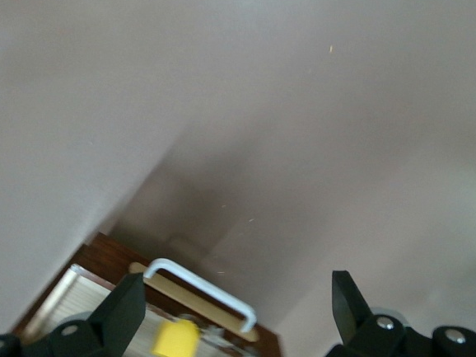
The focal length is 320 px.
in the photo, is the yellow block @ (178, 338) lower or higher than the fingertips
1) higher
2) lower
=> 2
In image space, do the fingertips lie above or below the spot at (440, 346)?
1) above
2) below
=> 1
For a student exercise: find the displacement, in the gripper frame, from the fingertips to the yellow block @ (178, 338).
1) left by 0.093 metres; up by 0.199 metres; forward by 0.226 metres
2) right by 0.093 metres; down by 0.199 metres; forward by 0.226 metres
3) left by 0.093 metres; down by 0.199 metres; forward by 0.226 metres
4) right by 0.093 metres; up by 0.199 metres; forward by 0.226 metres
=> 3
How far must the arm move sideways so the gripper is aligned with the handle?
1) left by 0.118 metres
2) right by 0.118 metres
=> 1
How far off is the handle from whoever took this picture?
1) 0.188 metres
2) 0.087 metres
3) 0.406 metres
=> 3
